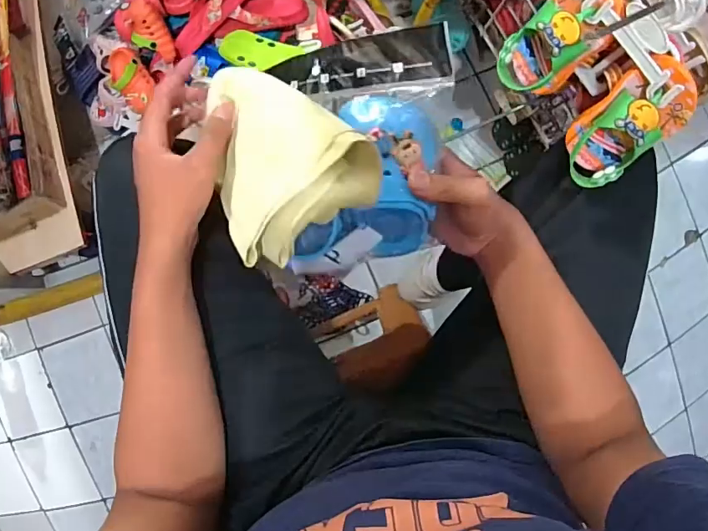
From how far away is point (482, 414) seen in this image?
1.537ft

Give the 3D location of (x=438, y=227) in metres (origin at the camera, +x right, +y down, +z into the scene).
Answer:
(0.073, -0.032, 0.440)

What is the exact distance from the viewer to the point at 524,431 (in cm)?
44.8

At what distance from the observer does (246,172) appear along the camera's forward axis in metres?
0.391

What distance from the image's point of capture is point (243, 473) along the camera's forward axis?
439 millimetres

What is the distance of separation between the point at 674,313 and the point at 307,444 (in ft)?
3.425

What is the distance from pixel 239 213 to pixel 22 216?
2.152ft

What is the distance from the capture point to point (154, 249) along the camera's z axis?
38.8 cm

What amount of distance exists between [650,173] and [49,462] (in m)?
1.339

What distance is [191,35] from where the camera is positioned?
0.882 m

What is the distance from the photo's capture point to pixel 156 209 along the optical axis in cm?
38.2

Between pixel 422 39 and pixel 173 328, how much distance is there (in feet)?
0.980

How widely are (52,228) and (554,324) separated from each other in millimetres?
831

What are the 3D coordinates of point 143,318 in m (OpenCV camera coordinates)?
(-0.169, 0.048, 0.395)

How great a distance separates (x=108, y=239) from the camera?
19.11 inches

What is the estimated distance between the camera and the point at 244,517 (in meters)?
0.429

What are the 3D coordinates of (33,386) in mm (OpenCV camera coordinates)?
(-744, 326, 1032)
